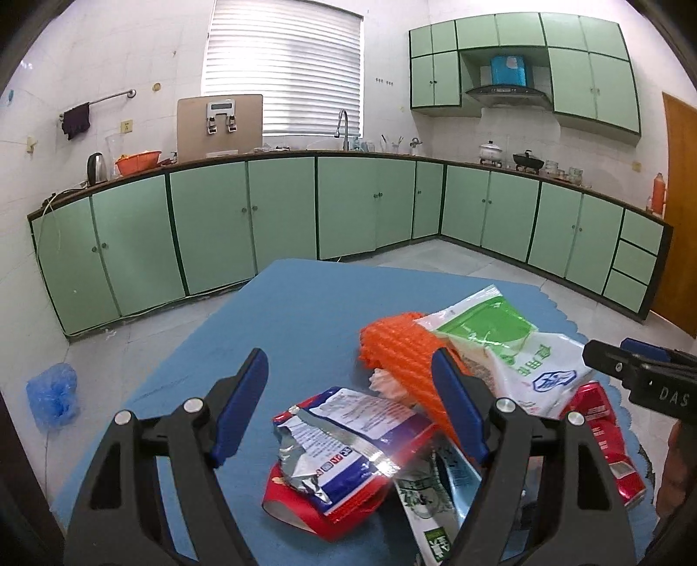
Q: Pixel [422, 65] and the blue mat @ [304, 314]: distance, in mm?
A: 3001 mm
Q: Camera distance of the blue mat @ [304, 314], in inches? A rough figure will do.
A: 15 in
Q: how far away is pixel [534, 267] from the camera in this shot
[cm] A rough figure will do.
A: 180 cm
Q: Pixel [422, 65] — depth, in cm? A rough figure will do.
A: 203 cm
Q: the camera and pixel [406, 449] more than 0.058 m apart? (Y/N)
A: Y
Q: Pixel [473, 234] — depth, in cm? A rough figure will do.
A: 221 cm
